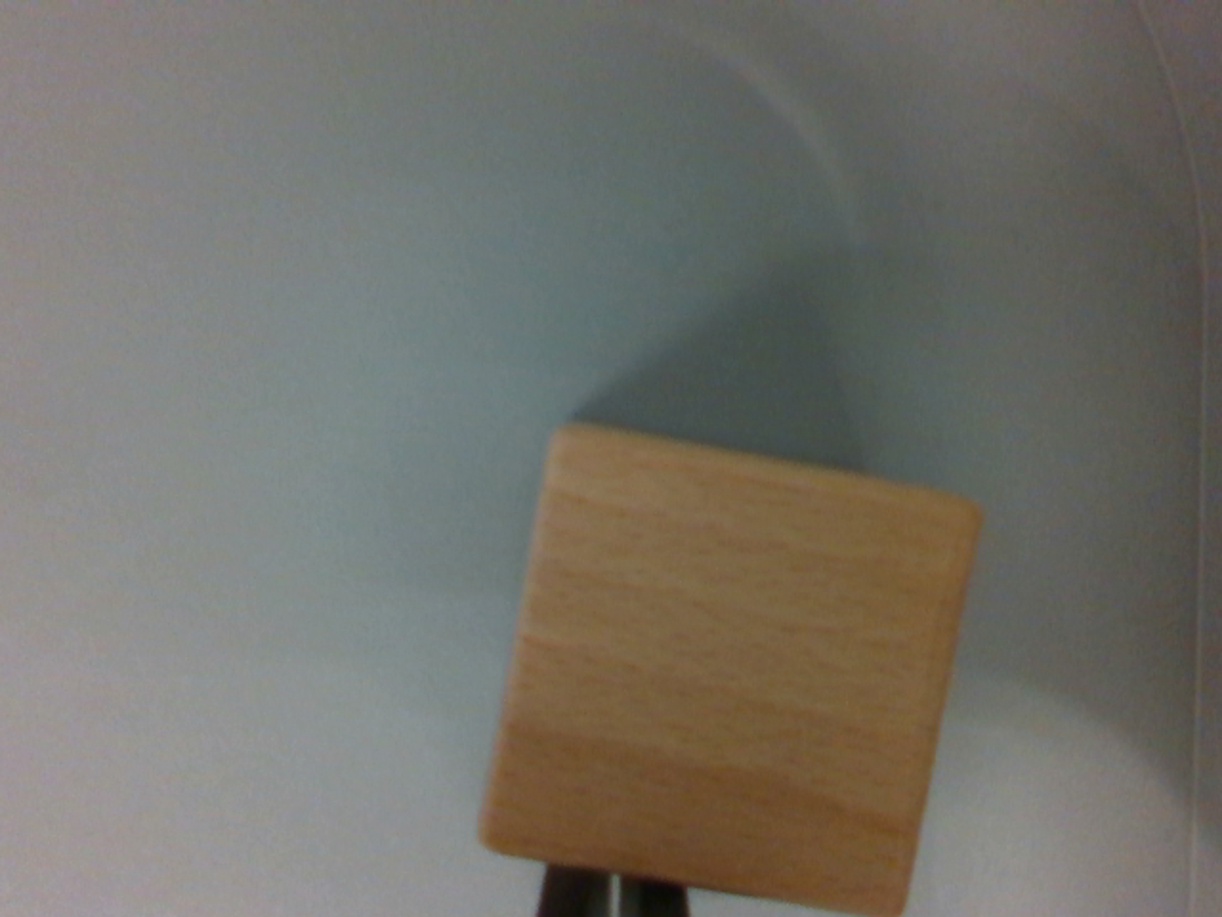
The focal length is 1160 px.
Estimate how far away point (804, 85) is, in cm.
14.9
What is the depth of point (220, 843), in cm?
15.7
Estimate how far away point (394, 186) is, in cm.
15.0
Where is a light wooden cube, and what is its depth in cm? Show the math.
Position in the image: (726, 660)
Opposite edges: (516, 632), (942, 714)
Apparent span = √((942 - 516)² + (714 - 632)²) = 434 px
Real span ≈ 4.4 cm
Distance = focal length · real span / apparent span = 1160 · 4.4 / 434 = 11.8 cm
